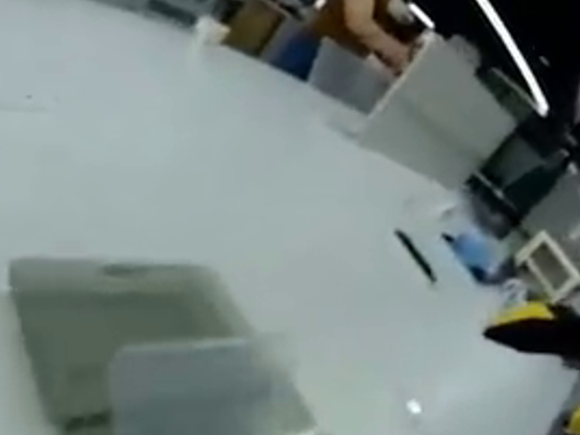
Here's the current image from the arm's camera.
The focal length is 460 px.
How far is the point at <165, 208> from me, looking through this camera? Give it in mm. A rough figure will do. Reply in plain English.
I'd estimate 444 mm.

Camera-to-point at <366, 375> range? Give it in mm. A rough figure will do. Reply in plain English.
About 445 mm from the camera.

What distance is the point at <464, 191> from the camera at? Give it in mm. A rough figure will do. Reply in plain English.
Looks like 1971 mm.

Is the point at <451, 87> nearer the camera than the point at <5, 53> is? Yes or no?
no

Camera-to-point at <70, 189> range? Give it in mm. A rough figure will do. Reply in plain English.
Maybe 379 mm.

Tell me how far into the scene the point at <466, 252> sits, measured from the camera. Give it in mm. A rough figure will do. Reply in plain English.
Somewhere near 1080 mm.

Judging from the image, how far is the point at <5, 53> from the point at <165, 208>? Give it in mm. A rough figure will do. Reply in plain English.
They're about 342 mm apart.

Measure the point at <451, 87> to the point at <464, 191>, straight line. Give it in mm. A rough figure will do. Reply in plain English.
793 mm

